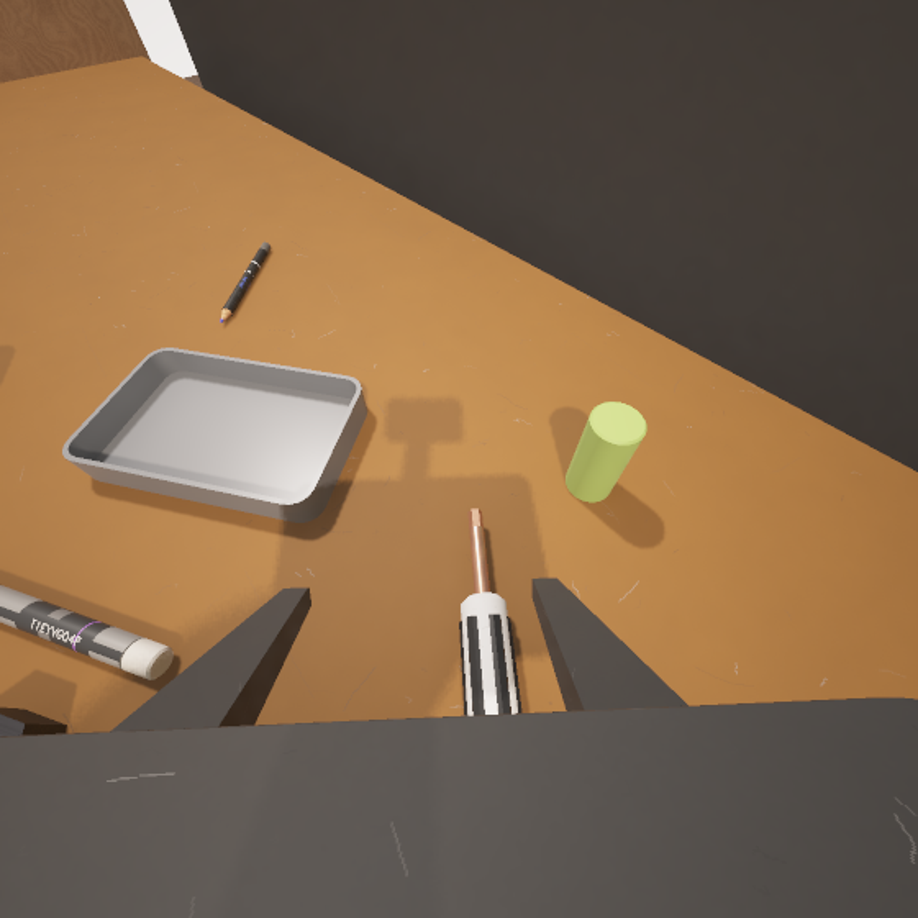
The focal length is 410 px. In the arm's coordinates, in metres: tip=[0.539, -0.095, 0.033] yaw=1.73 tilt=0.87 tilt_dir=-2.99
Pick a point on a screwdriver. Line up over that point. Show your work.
Screwdriver: pixel (486, 640)
Spot straight below the gripper: (436, 648)
Offset right in the image ~ 0.022 m
Offset up in the image ~ -0.001 m
Image right, in the arm's axes = (cos(yaw), sin(yaw)) = (cos(1.73), sin(1.73)) = (-0.159, 0.987)
Image up, in the arm's axes = (-sin(yaw), cos(yaw)) = (-0.987, -0.159)
Move = offset right * image right + offset up * image up = 0.022 * (-0.159, 0.987) + (-0.001) * (-0.987, -0.159) = (-0.003, 0.022) m
New position = tip + move = (0.539, -0.095) + (-0.003, 0.022) = (0.536, -0.073) m
Distance to move = sqrt((-0.003)**2 + 0.022**2) = 0.022 m
Lined up before moving (within 0.02 m)? 0.022 >= 0.02, so no
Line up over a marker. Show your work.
Marker: pixel (84, 635)
Spot straight below the gripper: (436, 648)
Offset right in the image ~ -0.152 m
Offset up in the image ~ 0.010 m
Image right, in the arm's axes = (cos(yaw), sin(yaw)) = (cos(1.73), sin(1.73)) = (-0.159, 0.987)
Image up, in the arm's axes = (-sin(yaw), cos(yaw)) = (-0.987, -0.159)
Move = offset right * image right + offset up * image up = -0.152 * (-0.159, 0.987) + 0.010 * (-0.987, -0.159) = (0.014, -0.152) m
New position = tip + move = (0.539, -0.095) + (0.014, -0.152) = (0.553, -0.247) m
Distance to move = sqrt(0.014**2 + (-0.152)**2) = 0.153 m
Lined up before moving (within 0.02 m)? 0.153 >= 0.02, so no
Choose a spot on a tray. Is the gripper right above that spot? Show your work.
Tray: pixel (225, 433)
Spot straight below the gripper: (436, 648)
Offset right in the image ~ -0.128 m
Offset up in the image ~ 0.128 m
Image right, in the arm's axes = (cos(yaw), sin(yaw)) = (cos(1.73), sin(1.73)) = (-0.159, 0.987)
Image up, in the arm's axes = (-sin(yaw), cos(yaw)) = (-0.987, -0.159)
Move = offset right * image right + offset up * image up = -0.128 * (-0.159, 0.987) + 0.128 * (-0.987, -0.159) = (-0.106, -0.147) m
New position = tip + move = (0.539, -0.095) + (-0.106, -0.147) = (0.433, -0.242) m
Distance to move = sqrt((-0.106)**2 + (-0.147)**2) = 0.181 m
Lined up (within 0.02 m)? 0.181 >= 0.02, so no
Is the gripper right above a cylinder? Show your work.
Cylinder: pixel (604, 449)
Spot straight below the gripper: (436, 648)
Offset right in the image ~ 0.081 m
Offset up in the image ~ 0.074 m
Image right, in the arm's axes = (cos(yaw), sin(yaw)) = (cos(1.73), sin(1.73)) = (-0.159, 0.987)
Image up, in the arm's axes = (-sin(yaw), cos(yaw)) = (-0.987, -0.159)
Move = offset right * image right + offset up * image up = 0.081 * (-0.159, 0.987) + 0.074 * (-0.987, -0.159) = (-0.086, 0.068) m
New position = tip + move = (0.539, -0.095) + (-0.086, 0.068) = (0.453, -0.027) m
Distance to move = sqrt((-0.086)**2 + 0.068**2) = 0.110 m
Lined up (within 0.02 m)? 0.110 >= 0.02, so no
